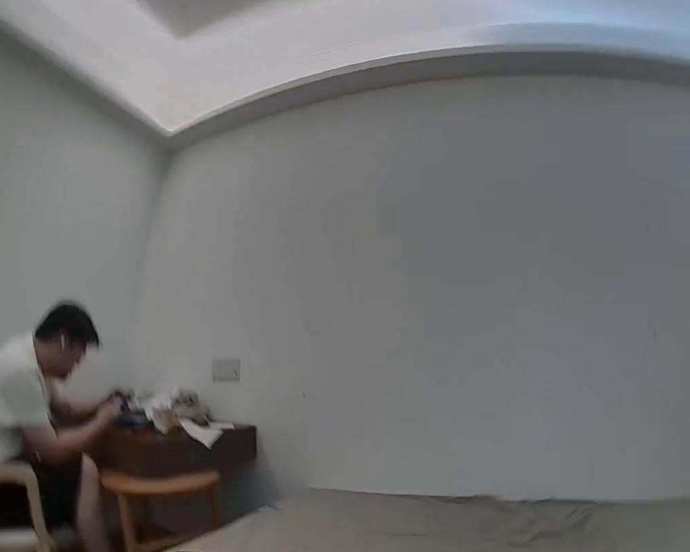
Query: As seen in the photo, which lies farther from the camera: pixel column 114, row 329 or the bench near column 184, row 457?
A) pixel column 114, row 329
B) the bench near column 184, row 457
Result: A
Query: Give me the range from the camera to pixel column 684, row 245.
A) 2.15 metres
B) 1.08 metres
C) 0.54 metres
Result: B
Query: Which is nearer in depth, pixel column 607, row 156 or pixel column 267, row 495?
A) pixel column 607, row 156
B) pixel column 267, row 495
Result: A
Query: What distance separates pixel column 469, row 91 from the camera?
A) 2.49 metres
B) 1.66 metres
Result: B
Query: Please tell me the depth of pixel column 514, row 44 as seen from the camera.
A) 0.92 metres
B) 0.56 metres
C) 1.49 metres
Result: C
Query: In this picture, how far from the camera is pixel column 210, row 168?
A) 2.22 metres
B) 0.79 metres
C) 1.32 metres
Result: A
